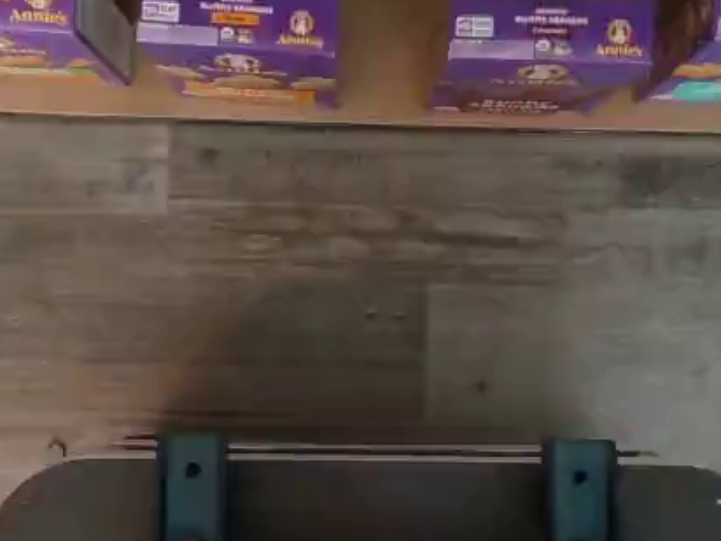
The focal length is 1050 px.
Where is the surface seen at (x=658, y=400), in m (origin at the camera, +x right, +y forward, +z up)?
(0.278, 0.999, -0.121)

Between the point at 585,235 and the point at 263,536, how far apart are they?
19.10 inches

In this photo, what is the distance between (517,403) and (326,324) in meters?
0.194

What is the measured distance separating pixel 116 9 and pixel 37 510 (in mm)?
407

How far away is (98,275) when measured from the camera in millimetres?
988

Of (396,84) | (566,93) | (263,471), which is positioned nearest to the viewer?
(263,471)

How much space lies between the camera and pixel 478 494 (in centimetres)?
66.0

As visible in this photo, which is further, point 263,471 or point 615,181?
point 615,181

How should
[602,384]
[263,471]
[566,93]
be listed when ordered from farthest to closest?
1. [602,384]
2. [566,93]
3. [263,471]

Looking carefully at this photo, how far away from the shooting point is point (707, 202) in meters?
1.006

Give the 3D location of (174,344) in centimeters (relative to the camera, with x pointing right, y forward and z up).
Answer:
(-17.6, 98.8, -6.9)

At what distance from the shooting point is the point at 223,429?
98.7 cm

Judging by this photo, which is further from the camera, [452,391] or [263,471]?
[452,391]

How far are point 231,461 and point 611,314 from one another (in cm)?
47.3

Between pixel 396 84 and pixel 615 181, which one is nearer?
pixel 396 84

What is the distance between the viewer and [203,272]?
3.251 ft

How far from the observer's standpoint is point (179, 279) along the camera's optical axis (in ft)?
3.248

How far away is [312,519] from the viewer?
655 millimetres

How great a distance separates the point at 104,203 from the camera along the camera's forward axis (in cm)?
99.0

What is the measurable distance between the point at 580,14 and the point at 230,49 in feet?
0.781

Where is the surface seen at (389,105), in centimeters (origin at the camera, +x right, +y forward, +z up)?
(2.5, 92.2, 14.3)

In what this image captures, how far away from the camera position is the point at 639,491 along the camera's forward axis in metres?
0.664

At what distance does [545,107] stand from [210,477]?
44.1cm
